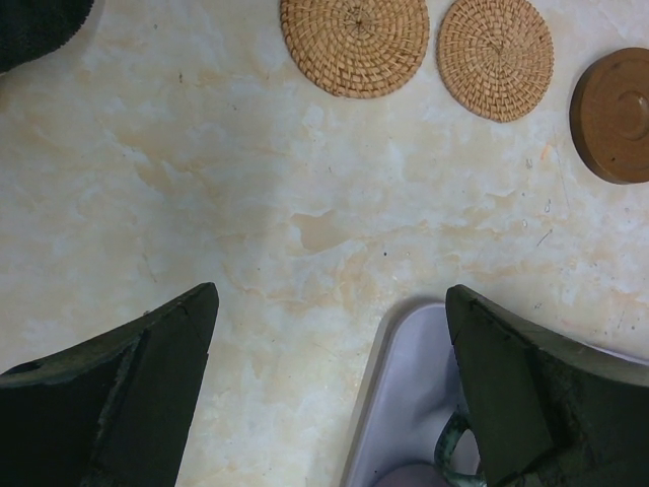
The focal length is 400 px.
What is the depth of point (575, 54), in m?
0.316
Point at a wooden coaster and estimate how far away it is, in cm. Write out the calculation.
Position in the image: (359, 48)
Opposite edges: (289, 49), (426, 49)
Span in the image = 426 − 289 = 137 px
Real span ≈ 9.9 cm
Depth = focal length × real span / span in the image = 400 × 9.9 / 137 = 28.9 cm
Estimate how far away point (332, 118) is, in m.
0.275
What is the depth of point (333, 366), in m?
0.283
